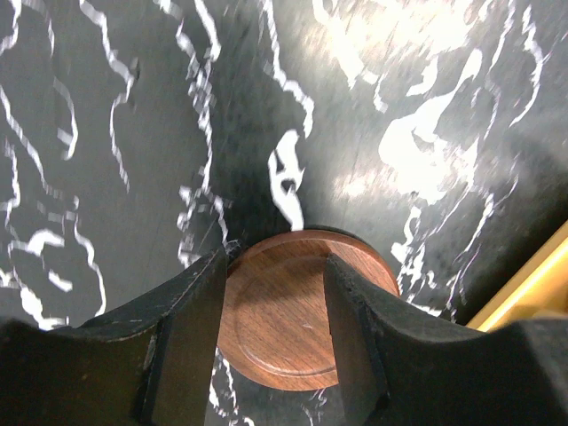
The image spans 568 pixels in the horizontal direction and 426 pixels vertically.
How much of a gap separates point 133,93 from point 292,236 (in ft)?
0.272

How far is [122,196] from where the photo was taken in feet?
0.468

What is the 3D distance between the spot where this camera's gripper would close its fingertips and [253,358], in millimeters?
54

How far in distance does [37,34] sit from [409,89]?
135mm

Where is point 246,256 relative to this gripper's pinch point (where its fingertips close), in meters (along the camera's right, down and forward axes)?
(-0.012, -0.001, 0.000)

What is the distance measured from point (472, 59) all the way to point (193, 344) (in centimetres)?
13.7

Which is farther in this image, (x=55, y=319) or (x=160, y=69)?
(x=55, y=319)

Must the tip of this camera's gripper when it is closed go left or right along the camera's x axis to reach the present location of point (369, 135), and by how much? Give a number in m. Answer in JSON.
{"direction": "right", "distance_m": 0.038}

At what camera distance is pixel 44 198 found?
0.465ft

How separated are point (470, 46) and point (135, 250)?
0.513 feet

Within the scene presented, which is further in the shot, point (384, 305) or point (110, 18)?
point (110, 18)

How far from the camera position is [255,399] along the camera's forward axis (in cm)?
19.1

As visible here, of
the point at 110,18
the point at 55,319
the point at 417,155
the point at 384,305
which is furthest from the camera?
the point at 55,319

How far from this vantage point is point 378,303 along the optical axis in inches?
3.48

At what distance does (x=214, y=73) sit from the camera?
126 millimetres

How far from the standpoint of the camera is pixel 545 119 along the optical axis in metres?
0.137

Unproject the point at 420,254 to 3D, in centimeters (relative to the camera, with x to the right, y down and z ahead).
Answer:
(6.5, 1.8, 15.9)

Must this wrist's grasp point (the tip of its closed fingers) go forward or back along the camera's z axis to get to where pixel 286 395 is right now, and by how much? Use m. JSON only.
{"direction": "forward", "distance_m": 0.041}

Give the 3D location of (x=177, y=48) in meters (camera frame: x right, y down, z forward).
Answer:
(-0.036, -0.059, 0.123)

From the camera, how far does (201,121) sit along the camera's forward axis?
0.132 meters

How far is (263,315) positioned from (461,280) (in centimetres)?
9.6

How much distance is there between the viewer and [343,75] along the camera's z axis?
0.128 meters

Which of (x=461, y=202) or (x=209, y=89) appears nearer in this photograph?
(x=209, y=89)

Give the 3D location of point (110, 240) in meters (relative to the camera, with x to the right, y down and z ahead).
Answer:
(-0.072, 0.011, 0.150)

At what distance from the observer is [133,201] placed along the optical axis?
0.144m

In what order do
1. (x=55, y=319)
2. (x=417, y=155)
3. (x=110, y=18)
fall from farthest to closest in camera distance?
(x=55, y=319), (x=417, y=155), (x=110, y=18)

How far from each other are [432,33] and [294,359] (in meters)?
0.151
